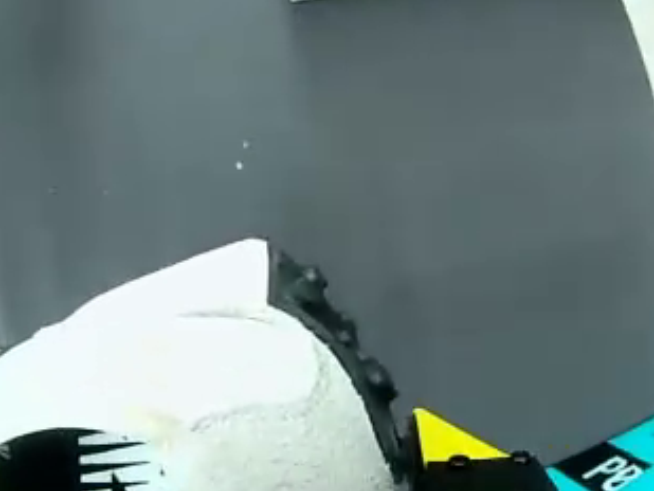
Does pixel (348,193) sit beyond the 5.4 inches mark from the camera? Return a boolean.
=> True
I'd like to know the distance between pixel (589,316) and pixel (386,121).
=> About 8.7 inches.
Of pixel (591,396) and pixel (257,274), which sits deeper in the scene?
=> Pixel (591,396).
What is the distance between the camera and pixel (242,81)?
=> About 11.7 inches.
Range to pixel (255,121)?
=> About 11.8 inches.
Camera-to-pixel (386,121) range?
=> About 11.9 inches.
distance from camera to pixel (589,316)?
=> About 12.3 inches.
